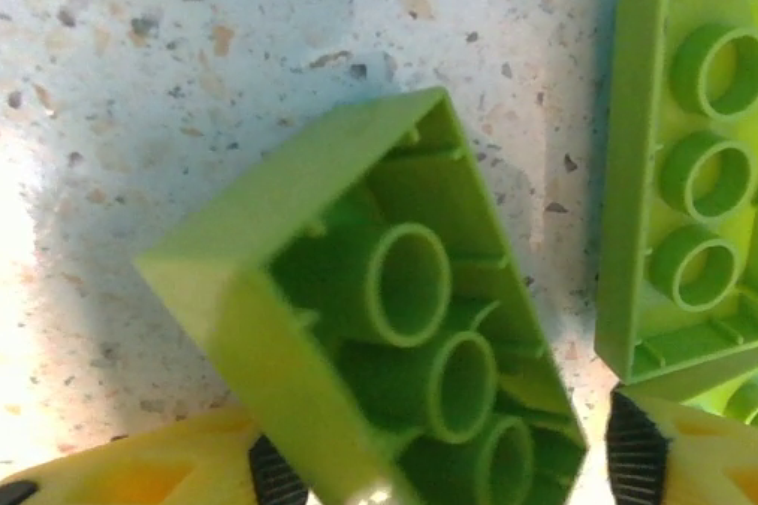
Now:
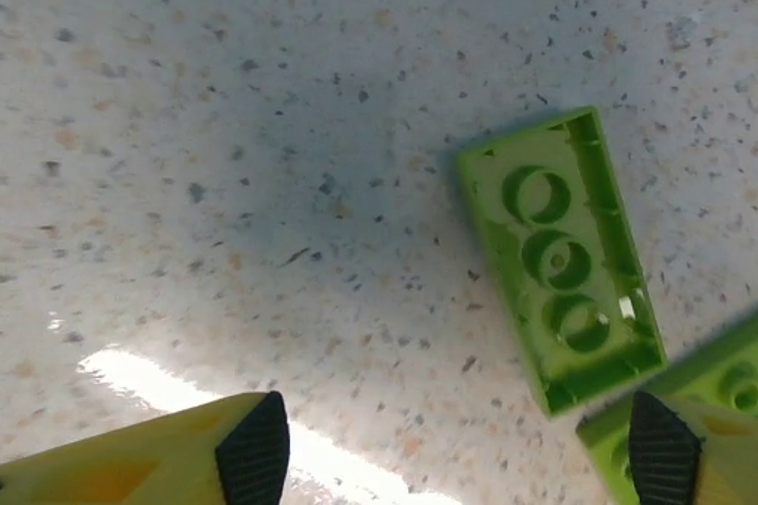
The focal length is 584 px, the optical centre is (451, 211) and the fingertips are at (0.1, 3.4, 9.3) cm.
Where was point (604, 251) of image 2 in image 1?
out of view
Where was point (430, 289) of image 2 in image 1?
[508, 168]
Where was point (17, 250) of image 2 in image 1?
out of view
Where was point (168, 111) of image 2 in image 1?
out of view
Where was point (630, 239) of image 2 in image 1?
out of view
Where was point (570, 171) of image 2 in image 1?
out of view
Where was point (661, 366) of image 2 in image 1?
out of view
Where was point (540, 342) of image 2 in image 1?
[642, 281]
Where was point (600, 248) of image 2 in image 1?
out of view
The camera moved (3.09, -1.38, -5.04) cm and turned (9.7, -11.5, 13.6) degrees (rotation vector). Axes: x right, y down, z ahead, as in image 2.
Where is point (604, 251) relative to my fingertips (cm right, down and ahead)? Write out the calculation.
Same point in image 1: out of view, so can't triangulate
Depth ≈ 13.3 cm
Right of the camera = (x - centre x) * depth / focal length = (604 - 451) * 13.3 / 584 = 3.5 cm
Down from the camera = (y - centre y) * depth / focal length = (251 - 211) * 13.3 / 584 = 0.9 cm
Offset = (right, down, depth) - fingertips = (3.5, 0.9, 13.3) - (0.1, 3.4, 9.3) = (3.4, -2.5, 4.0) cm
Would closing now pinch that exact spot? no
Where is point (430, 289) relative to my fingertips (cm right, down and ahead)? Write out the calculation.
Same point in image 1: (508, 168)
Lens distortion: small
Without the rotation = (508, 168) rotated by (-9.7, 11.5, -13.6) degrees = (629, 240)
Shift in x = 629 - 430 = 199 px
Pixels from centre = 629 - 451 = 178 px
Depth = (focal length * move right - pixels from centre * move ahead) / shift = (584 * 3.09 - 178 * (-5.04)) / 199 = (1804.56 - (-897.12)) / 199 = 2701.68 / 199 = 13.6 cm
Right of the camera = (x - centre x) * depth / focal length = (430 - 451) * 13.6 / 584 = -0.5 cm
Down from the camera = (y - centre y) * depth / focal length = (289 - 211) * 13.6 / 584 = 1.8 cm
Offset = (right, down, depth) - fingertips = (-0.5, 1.8, 13.6) - (0.1, 3.4, 9.3) = (-0.6, -1.6, 4.3) cm
Would closing now pinch that exact spot? no
